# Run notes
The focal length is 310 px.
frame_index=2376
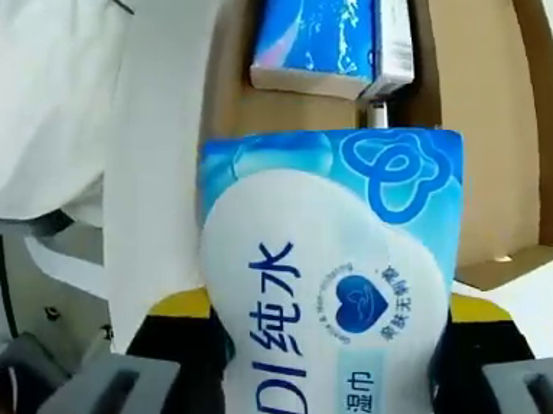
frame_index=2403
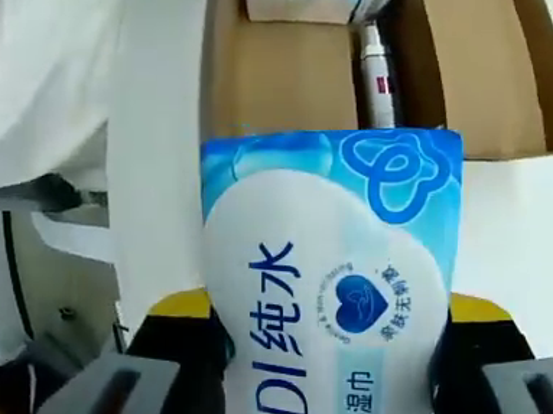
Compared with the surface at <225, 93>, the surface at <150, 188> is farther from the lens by 5.6 cm.
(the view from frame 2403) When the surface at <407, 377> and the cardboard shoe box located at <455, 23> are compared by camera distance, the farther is the cardboard shoe box located at <455, 23>.
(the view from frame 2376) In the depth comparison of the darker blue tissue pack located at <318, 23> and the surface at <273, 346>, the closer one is the surface at <273, 346>.
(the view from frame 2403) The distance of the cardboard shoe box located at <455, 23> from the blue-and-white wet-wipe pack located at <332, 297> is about 22.7 cm.
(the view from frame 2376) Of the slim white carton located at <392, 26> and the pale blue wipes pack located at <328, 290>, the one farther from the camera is the slim white carton.
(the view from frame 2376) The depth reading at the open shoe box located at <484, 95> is 19.2 cm.
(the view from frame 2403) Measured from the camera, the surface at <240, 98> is 26.0 cm away.
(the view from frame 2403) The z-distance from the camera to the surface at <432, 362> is 7.2 cm.
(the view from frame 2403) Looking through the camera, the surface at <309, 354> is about 8.0 cm away.
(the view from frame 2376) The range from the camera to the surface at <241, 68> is 24.1 cm.
